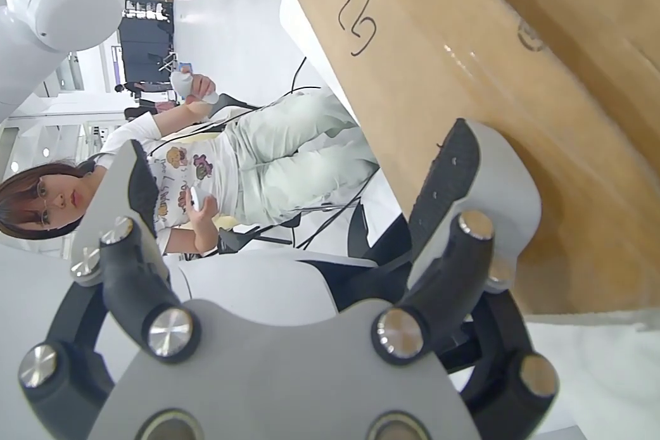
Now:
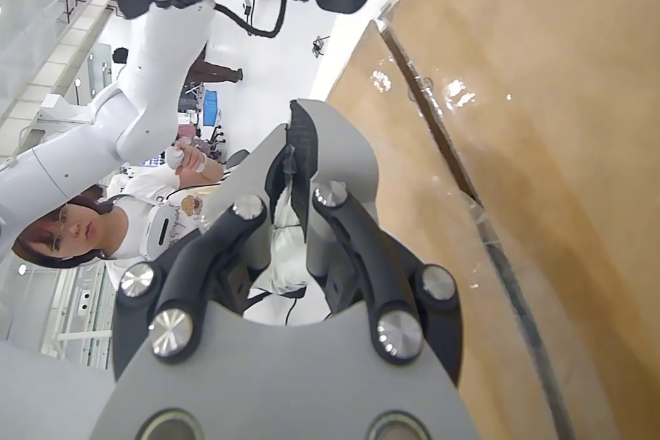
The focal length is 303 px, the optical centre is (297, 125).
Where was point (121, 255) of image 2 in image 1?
hidden
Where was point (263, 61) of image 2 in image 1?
[234, 21]
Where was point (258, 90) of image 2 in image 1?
[232, 51]
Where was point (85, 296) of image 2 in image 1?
hidden
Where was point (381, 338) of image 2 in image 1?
on the gripper
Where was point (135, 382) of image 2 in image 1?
on the gripper
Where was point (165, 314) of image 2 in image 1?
on the gripper
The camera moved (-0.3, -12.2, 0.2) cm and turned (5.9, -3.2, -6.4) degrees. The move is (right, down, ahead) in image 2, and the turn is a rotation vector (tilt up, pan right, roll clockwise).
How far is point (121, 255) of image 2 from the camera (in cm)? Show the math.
Same point in image 1: hidden, so can't triangulate
Estimated depth: about 93.7 cm
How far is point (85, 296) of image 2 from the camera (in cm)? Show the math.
Same point in image 1: hidden, so can't triangulate
Estimated depth: about 427.9 cm
